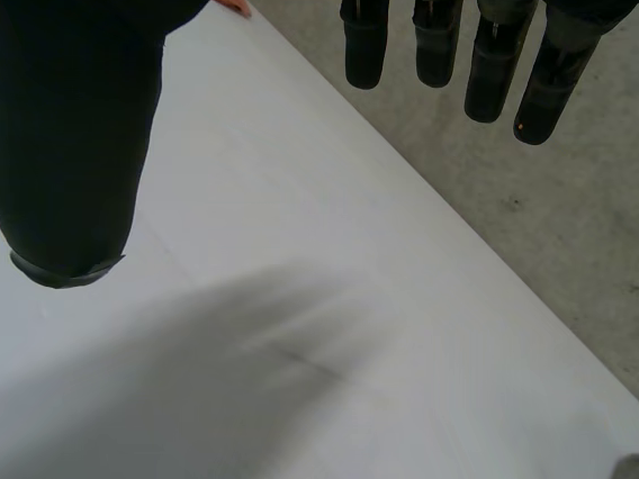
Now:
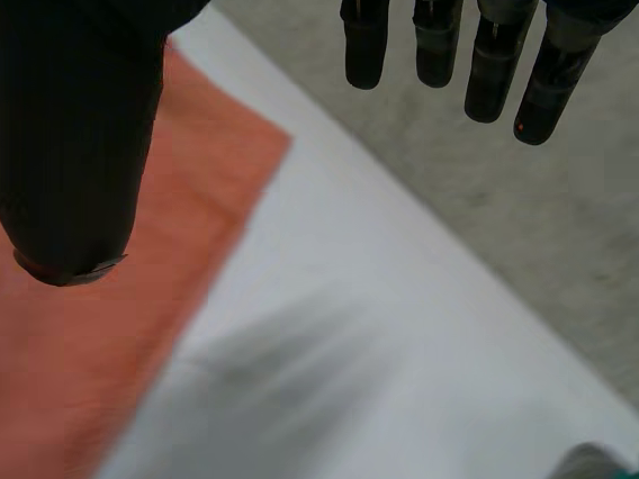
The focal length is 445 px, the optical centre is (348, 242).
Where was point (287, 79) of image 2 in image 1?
[319, 78]
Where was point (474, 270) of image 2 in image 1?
[507, 276]
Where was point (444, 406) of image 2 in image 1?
[506, 411]
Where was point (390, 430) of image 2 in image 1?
[464, 433]
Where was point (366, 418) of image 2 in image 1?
[442, 421]
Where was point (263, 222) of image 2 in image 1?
[323, 218]
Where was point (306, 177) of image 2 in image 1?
[352, 176]
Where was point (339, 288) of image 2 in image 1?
[398, 288]
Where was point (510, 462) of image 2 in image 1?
[570, 470]
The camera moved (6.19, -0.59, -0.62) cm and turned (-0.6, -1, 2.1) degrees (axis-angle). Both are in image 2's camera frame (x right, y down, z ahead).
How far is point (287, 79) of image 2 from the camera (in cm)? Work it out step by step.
In image 1: (319, 78)
Lens distortion: small
Corrected for the turn = (319, 78) rotated by (0.6, 1, -2.1) degrees = (321, 74)
Shift in x = 321 − 287 = 34 px
Pixels from centre = 321 − 348 = -27 px
Depth = (focal length × move right − pixels from centre × move ahead) ÷ shift = (445 × 6.19 − (-27) × (-0.62)) ÷ 34 = (2754.55 − 16.74) ÷ 34 = 2737.81 ÷ 34 = 80.5 cm
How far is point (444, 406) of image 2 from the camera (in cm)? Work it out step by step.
In image 1: (506, 411)
Lens distortion: small
Corrected for the turn = (506, 411) rotated by (0.6, 1, -2.1) degrees = (520, 401)
Shift in x = 520 − 444 = 76 px
Pixels from centre = 520 − 348 = 172 px
Depth = (focal length × move right − pixels from centre × move ahead) ÷ shift = (445 × 6.19 − 172 × (-0.62)) ÷ 76 = (2754.55 − (-106.64)) ÷ 76 = 2861.19 ÷ 76 = 37.6 cm
